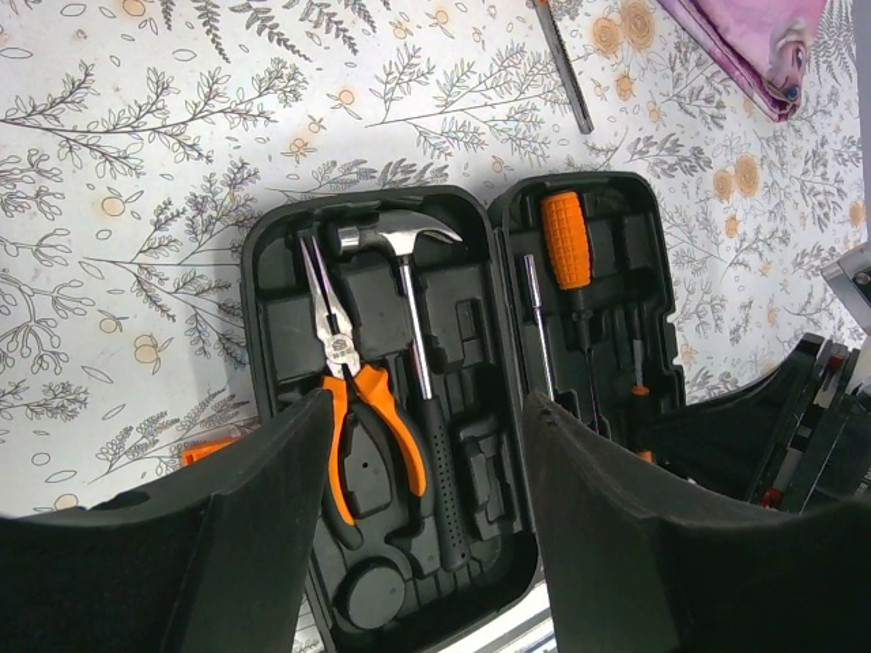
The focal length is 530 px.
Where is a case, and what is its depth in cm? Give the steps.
Pixel: (472, 298)
Edge pixels: (442, 186), (500, 612)
Size in pixels = √((500 − 442)² + (612 − 186)²) = 430 px
Actual size ≈ 25.2 cm
Depth = focal length × actual size / size in pixels = 530 × 25.2 / 430 = 31.1 cm
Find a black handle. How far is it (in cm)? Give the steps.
Pixel: (449, 520)
Edge pixels: (435, 398), (457, 568)
Size in pixels = √((457 − 435)² + (568 − 398)²) = 171 px
Actual size ≈ 10.3 cm
Depth = focal length × actual size / size in pixels = 530 × 10.3 / 171 = 31.9 cm
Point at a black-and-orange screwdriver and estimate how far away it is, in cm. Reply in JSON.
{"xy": [564, 223], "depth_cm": 33.9}
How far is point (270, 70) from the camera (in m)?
0.274
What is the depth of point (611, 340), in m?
0.371
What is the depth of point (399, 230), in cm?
28.5
